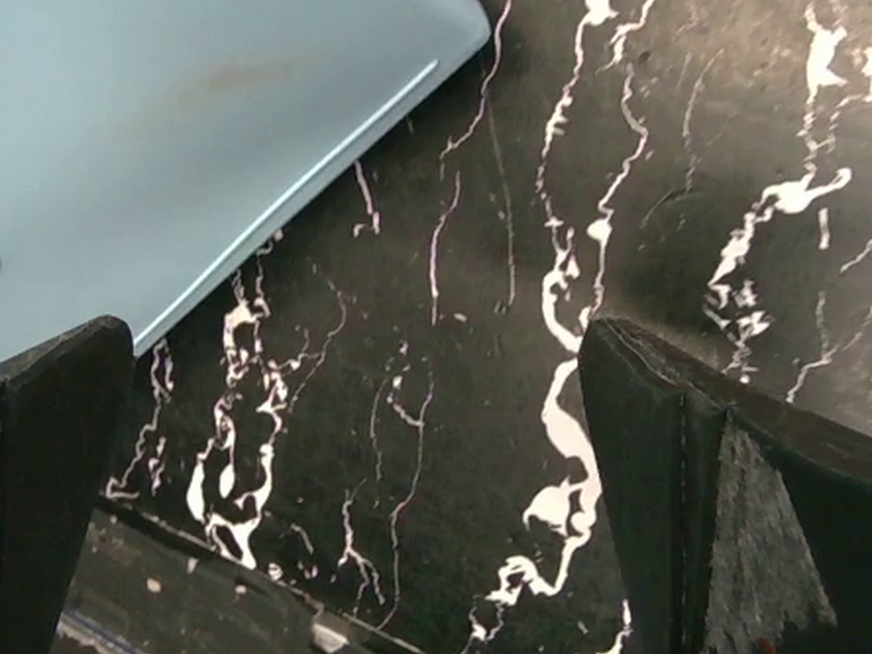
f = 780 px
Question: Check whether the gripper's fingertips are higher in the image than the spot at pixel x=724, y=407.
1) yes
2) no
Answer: 1)

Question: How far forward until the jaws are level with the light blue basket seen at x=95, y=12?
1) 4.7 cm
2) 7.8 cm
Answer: 1)

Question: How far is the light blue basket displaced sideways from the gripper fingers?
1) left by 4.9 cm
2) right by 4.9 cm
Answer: 1)

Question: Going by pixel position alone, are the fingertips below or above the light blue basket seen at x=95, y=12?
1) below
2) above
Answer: 1)

